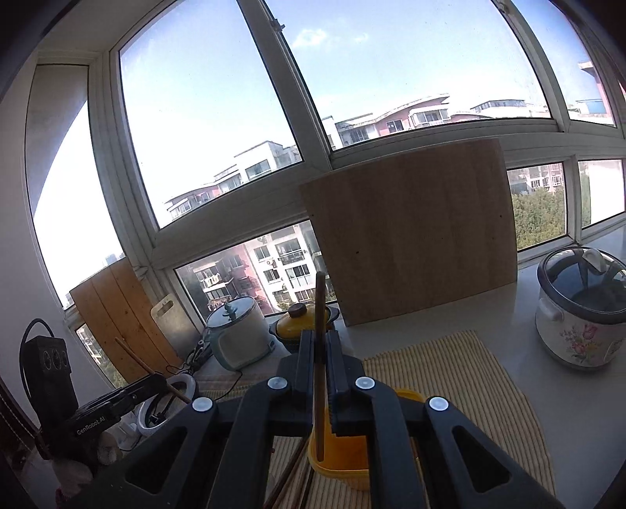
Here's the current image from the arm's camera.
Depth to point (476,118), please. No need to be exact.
About 479mm.

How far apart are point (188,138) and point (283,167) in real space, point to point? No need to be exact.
Close to 348mm.

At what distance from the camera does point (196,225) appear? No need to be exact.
It's 683mm away.

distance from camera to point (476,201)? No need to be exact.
That's 485mm.

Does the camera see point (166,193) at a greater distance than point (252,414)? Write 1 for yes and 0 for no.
1

